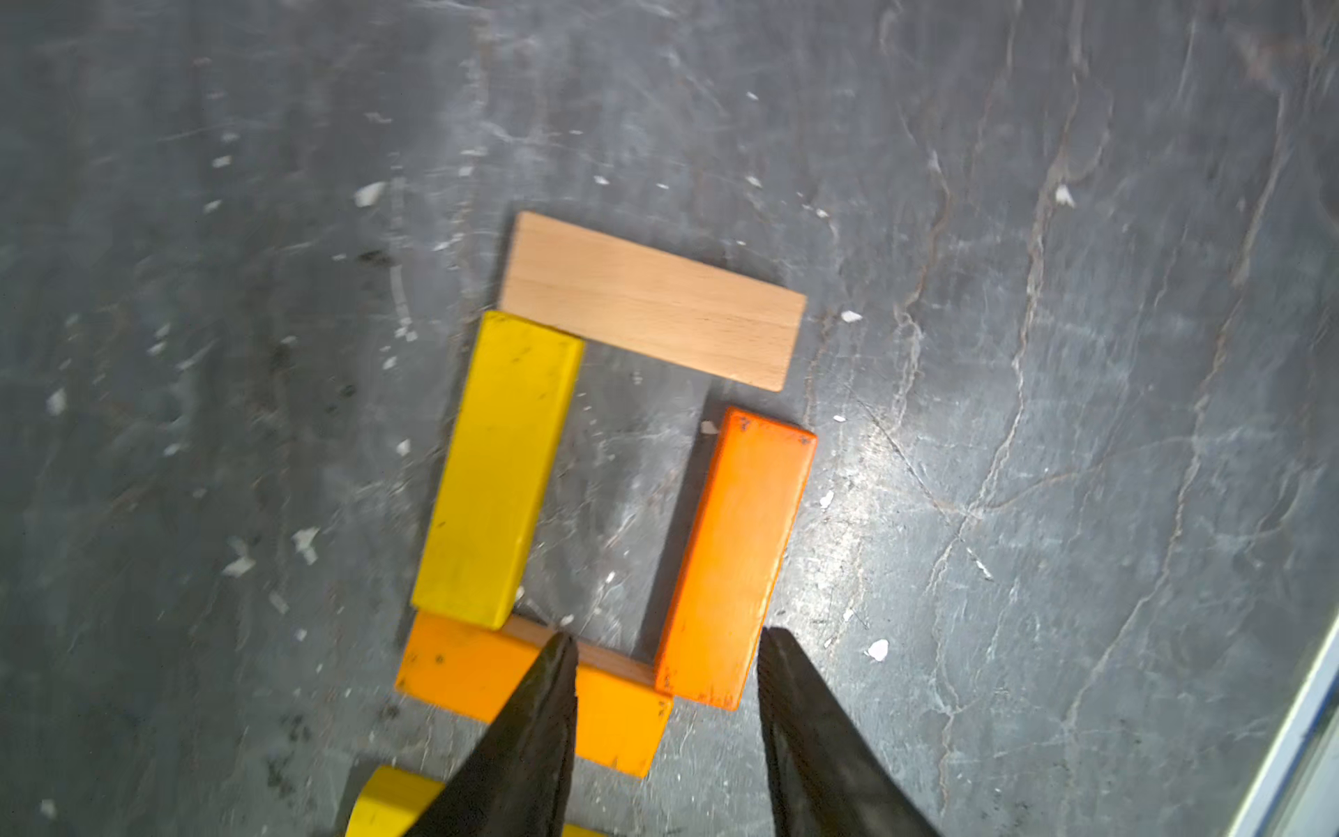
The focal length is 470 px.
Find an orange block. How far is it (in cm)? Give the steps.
Pixel: (732, 558)
Edges: (694, 701), (773, 420)
Span in the image = √((773 − 694)² + (701 − 420)²) = 292 px
Actual span ≈ 8.9 cm
Depth = focal length × actual span ÷ span in the image = 470 × 8.9 ÷ 292 = 14.3 cm
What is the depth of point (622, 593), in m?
0.162
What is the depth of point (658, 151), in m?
0.150
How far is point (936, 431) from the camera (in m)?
0.159
